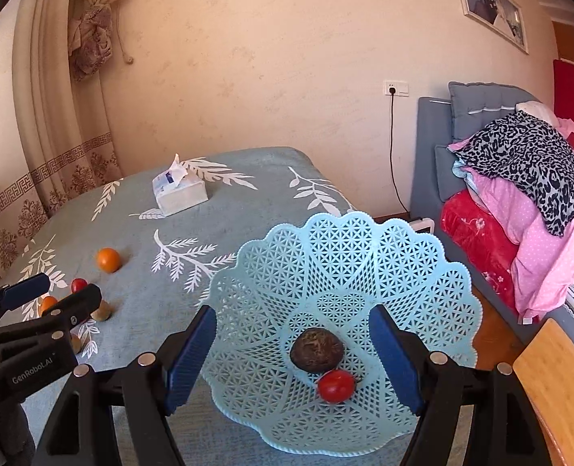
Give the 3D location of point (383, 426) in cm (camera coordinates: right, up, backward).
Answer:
(5.8, -11.4, -10.6)

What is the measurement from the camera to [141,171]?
3.665 ft

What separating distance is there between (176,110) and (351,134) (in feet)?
3.04

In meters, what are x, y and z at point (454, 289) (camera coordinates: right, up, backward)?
(0.134, -0.044, -0.162)

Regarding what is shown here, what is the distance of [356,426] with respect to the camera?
117mm

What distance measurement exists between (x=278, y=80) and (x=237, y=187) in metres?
0.87

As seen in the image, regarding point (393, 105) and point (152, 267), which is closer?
point (152, 267)

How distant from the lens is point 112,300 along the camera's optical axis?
26.0 cm

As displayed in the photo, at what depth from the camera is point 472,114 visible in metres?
1.01

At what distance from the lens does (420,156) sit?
1335 mm

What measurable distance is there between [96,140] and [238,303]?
1.23 m

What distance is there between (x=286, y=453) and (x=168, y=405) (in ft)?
0.40

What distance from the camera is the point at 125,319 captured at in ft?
0.77

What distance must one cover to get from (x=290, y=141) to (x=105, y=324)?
118.0 cm

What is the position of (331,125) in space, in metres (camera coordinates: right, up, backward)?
(0.234, 0.575, -1.221)

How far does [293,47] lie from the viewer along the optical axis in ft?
3.18

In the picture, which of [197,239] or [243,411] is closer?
[243,411]

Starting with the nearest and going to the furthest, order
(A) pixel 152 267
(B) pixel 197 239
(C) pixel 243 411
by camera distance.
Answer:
1. (C) pixel 243 411
2. (A) pixel 152 267
3. (B) pixel 197 239

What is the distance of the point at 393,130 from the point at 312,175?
42.88 inches

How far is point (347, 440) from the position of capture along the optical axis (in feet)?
0.33

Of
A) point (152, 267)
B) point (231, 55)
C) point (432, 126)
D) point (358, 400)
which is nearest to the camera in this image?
point (358, 400)

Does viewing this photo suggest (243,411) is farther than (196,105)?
No

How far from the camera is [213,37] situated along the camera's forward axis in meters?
0.87
